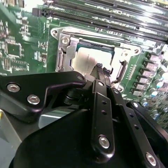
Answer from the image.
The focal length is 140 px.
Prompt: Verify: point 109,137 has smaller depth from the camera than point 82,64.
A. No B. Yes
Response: B.

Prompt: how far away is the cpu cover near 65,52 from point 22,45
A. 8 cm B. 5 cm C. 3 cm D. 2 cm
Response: B.

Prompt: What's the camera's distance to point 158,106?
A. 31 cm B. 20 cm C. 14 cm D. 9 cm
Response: B.

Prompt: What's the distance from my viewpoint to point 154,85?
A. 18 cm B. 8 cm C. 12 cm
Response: A.

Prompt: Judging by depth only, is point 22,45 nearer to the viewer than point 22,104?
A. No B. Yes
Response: A.

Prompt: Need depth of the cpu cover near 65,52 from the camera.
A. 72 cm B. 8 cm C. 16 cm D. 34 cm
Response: C.

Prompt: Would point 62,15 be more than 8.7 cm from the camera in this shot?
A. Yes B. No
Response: A.

